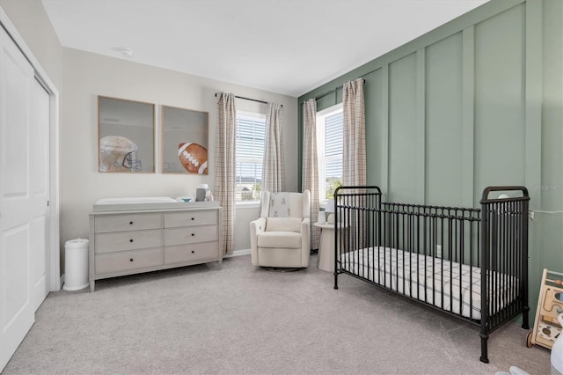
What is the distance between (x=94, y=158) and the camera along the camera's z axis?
299 centimetres

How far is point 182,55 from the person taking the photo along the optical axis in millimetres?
3033

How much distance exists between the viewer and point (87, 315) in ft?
6.84

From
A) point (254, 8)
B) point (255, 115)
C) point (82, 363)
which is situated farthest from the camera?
point (255, 115)

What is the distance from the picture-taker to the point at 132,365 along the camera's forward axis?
1503 millimetres

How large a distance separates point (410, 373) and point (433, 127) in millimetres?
2042

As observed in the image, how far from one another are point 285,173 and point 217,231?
5.09 ft

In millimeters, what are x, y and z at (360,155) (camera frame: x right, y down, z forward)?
(941, -384, 3223)

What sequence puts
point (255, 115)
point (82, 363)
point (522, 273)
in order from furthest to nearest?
point (255, 115)
point (522, 273)
point (82, 363)

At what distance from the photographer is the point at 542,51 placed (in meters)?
1.85

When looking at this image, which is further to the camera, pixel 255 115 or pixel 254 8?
pixel 255 115

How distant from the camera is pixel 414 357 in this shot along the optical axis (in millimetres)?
1564

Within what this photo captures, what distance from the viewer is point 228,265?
340 cm

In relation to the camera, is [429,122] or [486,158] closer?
[486,158]

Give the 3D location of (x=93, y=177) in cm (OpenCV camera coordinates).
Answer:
(-208, -11, 299)

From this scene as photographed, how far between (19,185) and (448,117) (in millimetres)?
3342

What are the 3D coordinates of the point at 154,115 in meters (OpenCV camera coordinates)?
(-1.55, -0.87, 3.29)

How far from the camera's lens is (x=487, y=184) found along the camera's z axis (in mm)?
2141

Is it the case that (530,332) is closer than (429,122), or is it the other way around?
(530,332)

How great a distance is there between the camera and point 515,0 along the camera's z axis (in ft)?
6.46

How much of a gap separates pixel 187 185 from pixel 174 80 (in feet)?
4.39

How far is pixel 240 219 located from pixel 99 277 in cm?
182

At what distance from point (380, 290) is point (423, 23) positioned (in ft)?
8.13
